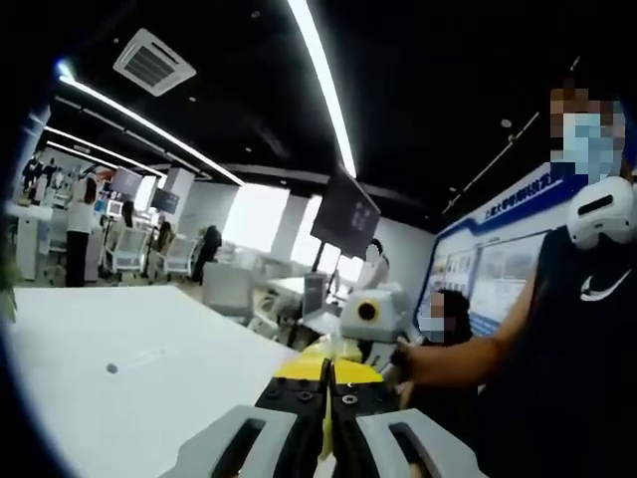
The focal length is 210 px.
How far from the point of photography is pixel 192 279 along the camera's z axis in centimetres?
328.6

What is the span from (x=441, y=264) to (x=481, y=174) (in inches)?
74.01

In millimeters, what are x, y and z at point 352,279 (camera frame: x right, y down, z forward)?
(493, 402, 4466)

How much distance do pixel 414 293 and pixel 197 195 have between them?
263.43 inches

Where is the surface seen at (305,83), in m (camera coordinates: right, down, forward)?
(-0.280, -2.017, 1.757)

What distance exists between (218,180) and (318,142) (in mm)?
3929

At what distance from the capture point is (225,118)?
2542 mm

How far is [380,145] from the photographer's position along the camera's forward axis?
8.721 ft

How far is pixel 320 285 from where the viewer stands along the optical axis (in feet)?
3.862

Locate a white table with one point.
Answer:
(149, 379)

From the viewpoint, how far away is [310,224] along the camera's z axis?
5089mm

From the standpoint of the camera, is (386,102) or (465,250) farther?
(465,250)

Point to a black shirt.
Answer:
(568, 358)

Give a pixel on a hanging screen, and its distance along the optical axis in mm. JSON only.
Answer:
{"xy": [344, 214], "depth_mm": 1012}

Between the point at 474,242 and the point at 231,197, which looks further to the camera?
the point at 231,197

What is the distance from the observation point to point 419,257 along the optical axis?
445.7 centimetres

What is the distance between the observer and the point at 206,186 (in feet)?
17.918

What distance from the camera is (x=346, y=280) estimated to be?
447.0cm

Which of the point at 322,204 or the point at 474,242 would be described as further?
the point at 474,242

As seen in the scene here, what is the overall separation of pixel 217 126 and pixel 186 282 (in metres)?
2.848
